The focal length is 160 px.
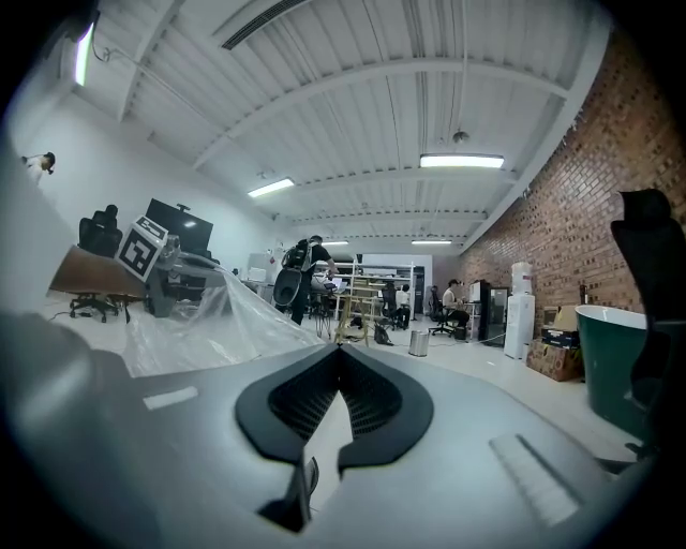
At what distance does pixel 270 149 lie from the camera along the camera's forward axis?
7.390 feet

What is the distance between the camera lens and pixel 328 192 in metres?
3.452

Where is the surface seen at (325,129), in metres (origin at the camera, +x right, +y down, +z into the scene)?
(-0.245, -2.007, 1.886)

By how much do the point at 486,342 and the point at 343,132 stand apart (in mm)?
4241

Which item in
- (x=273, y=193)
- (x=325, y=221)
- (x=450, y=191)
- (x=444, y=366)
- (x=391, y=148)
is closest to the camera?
(x=444, y=366)

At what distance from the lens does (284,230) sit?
15.828 feet

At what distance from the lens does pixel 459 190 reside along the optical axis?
262.2 centimetres

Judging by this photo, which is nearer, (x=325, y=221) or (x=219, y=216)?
(x=219, y=216)

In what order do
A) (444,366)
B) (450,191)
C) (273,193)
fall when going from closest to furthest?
(444,366) < (450,191) < (273,193)

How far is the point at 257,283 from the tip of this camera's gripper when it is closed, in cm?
322.0

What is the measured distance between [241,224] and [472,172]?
4.930 metres

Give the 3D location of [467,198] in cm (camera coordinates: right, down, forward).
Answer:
(267.5, -149.4, 277.7)

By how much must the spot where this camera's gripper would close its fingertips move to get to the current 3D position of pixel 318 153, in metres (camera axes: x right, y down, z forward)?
(-0.389, -1.992, 2.266)

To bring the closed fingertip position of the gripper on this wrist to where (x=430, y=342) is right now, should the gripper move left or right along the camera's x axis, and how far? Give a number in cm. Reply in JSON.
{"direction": "right", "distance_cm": 153.5}

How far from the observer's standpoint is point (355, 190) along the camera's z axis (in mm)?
3277

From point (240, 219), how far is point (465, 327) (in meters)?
5.644

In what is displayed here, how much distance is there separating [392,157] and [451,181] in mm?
1260

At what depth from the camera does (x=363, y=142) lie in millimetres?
2057

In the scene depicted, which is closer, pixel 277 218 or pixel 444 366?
pixel 444 366

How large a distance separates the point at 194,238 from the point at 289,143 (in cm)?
233.5

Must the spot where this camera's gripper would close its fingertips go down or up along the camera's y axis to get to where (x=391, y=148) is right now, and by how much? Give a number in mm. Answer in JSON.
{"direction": "up", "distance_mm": 1906}

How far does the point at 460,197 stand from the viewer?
2824mm

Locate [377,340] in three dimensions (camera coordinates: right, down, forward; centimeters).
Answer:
(56.4, 114.1, 241.9)

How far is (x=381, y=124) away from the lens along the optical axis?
1.724m

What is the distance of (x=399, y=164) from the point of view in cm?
238.8

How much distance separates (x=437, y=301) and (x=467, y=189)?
246.6 centimetres
